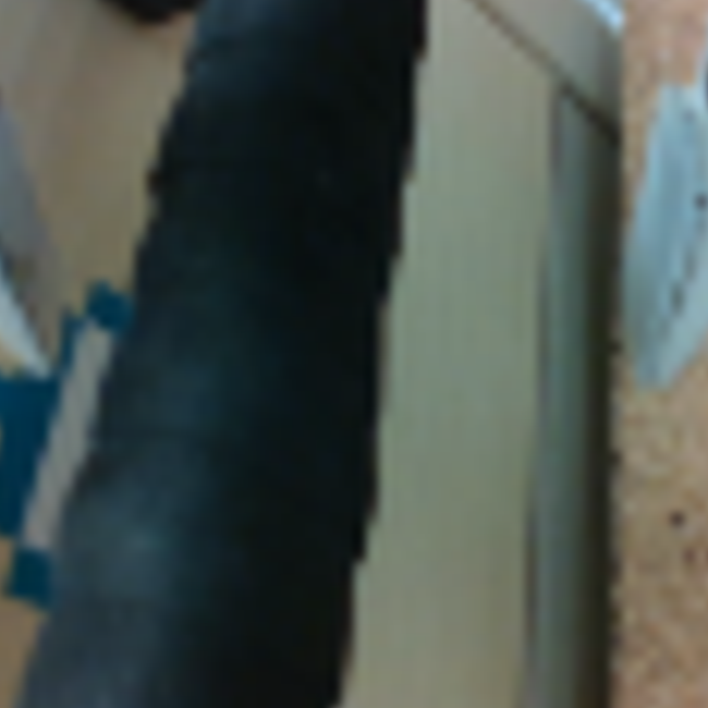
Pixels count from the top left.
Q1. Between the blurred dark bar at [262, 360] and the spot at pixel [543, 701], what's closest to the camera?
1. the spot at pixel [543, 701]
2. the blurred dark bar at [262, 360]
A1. 2.

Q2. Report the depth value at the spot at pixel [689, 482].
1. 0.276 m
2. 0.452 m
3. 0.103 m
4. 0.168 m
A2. 1.

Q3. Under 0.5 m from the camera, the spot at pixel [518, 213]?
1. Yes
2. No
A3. 1.

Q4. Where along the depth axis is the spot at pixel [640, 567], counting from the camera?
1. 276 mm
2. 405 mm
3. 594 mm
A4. 1.

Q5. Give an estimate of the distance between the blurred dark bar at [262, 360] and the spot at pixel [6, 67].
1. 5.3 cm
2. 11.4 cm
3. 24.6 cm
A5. 2.

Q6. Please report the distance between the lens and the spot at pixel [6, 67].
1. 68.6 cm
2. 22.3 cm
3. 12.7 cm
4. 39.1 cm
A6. 2.

